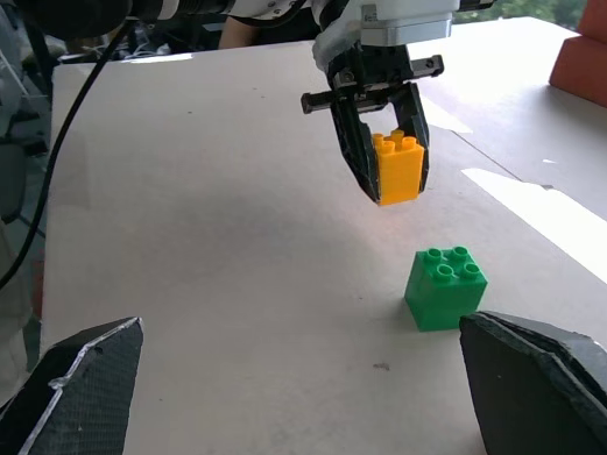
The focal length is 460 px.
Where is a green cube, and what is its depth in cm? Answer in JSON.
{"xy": [447, 284], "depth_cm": 24.5}
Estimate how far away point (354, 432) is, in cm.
22.0
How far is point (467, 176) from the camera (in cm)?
39.5
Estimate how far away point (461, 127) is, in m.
0.468
